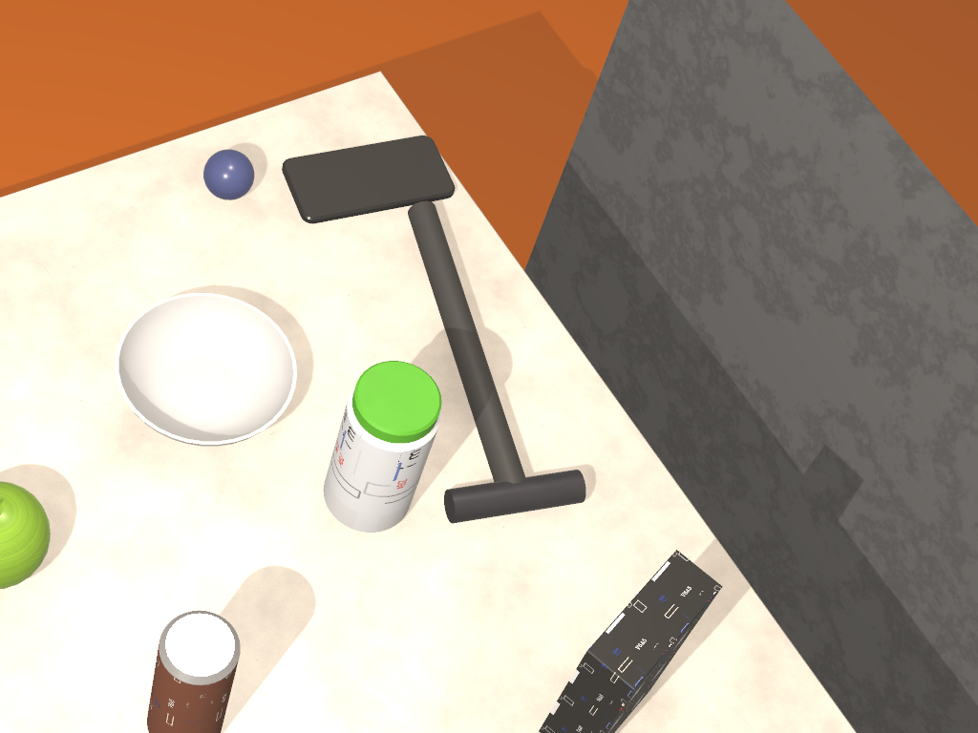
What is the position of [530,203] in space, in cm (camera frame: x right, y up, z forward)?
(5.5, 21.4, 246.4)

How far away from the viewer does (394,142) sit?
166.1 cm

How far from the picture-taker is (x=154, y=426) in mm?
1423

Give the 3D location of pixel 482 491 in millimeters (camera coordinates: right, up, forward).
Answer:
(-5, -97, 1463)

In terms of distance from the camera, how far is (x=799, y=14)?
2771mm

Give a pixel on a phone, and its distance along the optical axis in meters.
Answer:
(367,178), 1.632 meters

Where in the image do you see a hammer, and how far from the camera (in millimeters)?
(482,397), 1513 millimeters

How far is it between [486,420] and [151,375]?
268 millimetres

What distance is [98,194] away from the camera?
1.573 metres

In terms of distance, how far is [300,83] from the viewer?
249.3 centimetres

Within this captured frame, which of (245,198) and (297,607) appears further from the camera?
(245,198)

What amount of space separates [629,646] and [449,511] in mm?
266

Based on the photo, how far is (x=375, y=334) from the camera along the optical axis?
1555 mm

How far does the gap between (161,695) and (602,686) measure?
0.294 meters

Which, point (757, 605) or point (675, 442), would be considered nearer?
point (757, 605)

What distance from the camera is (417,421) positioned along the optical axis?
1.339 meters

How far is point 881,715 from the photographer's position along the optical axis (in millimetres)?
1966

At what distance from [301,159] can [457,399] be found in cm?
26.4
